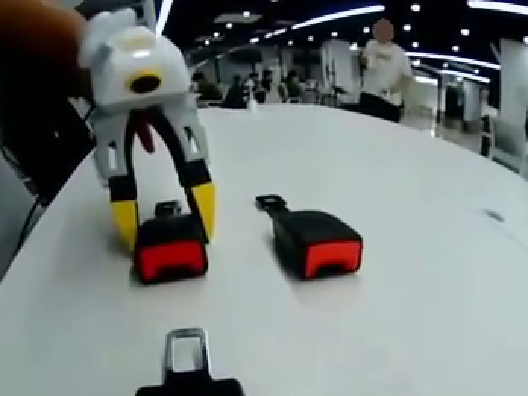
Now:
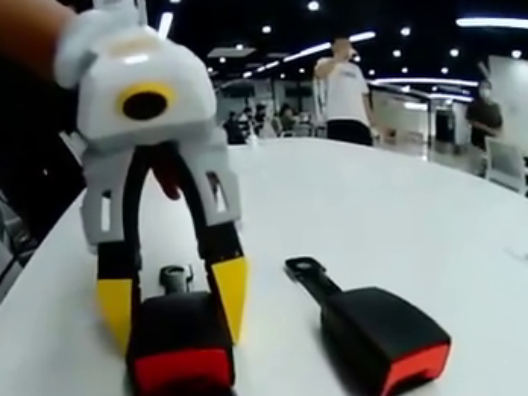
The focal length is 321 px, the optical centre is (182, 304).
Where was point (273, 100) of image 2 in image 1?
[281, 67]
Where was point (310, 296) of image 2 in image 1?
[269, 218]
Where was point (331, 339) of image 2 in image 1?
[279, 244]
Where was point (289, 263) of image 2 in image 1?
[258, 198]
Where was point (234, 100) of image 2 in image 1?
[240, 65]
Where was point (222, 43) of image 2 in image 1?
[229, 9]
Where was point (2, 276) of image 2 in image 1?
[29, 215]
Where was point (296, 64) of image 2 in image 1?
[304, 32]
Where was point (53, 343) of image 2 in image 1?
[75, 253]
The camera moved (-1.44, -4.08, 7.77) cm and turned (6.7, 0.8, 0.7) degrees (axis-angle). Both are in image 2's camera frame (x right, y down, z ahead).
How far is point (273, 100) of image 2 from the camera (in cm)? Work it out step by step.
In image 1: (281, 67)
Lens distortion: too large to triangulate
Estimated depth ≈ 498.6 cm
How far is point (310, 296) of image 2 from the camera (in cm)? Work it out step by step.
In image 1: (269, 218)
Lens distortion: too large to triangulate
Estimated depth ≈ 22.2 cm
